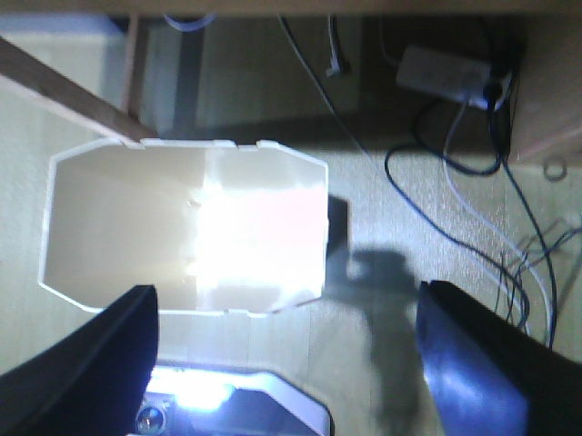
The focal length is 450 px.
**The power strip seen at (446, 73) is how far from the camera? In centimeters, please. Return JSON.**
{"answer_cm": 95}

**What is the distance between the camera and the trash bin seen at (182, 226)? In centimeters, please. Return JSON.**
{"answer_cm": 77}

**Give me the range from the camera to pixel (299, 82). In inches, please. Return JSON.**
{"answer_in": 39}

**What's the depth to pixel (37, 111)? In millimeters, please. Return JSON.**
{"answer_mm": 1016}

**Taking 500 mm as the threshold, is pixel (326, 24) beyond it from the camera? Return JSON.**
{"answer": true}

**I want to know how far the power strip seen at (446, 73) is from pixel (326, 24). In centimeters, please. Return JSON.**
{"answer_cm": 28}

